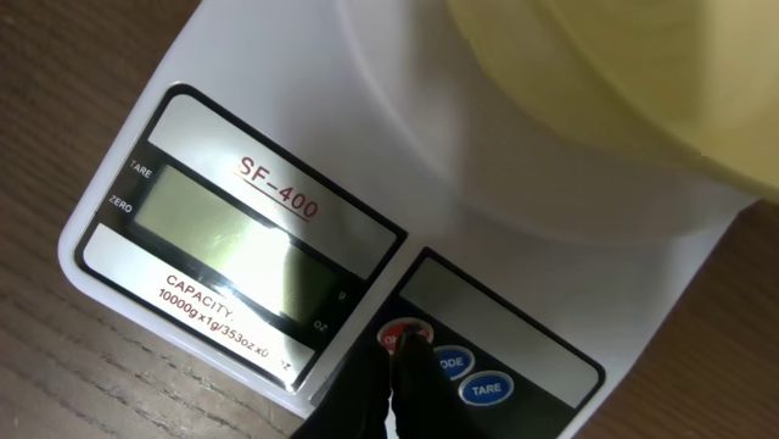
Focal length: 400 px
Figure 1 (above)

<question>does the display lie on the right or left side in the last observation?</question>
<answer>Left.</answer>
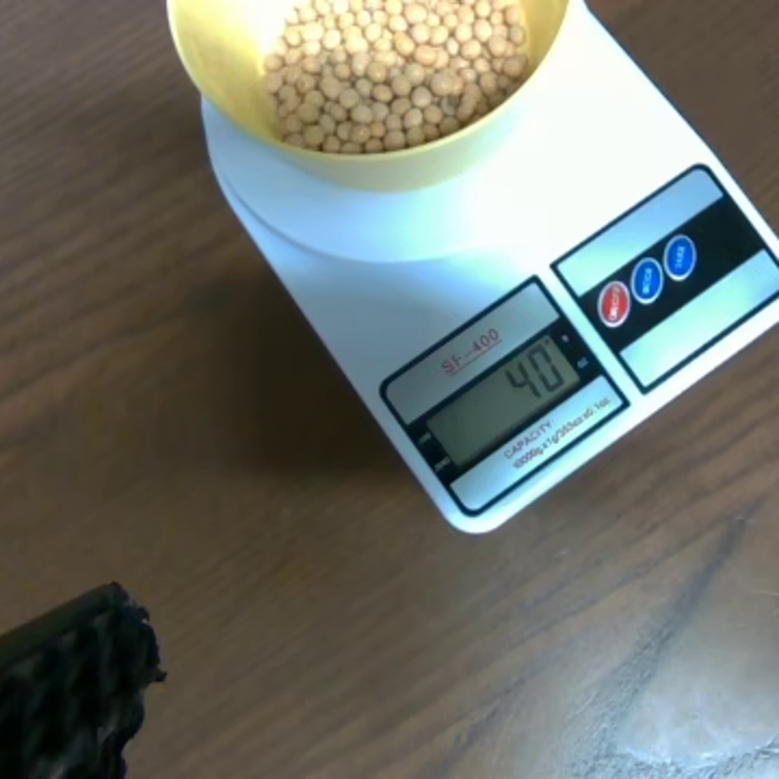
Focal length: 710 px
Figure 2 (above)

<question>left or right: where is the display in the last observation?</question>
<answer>Right.</answer>
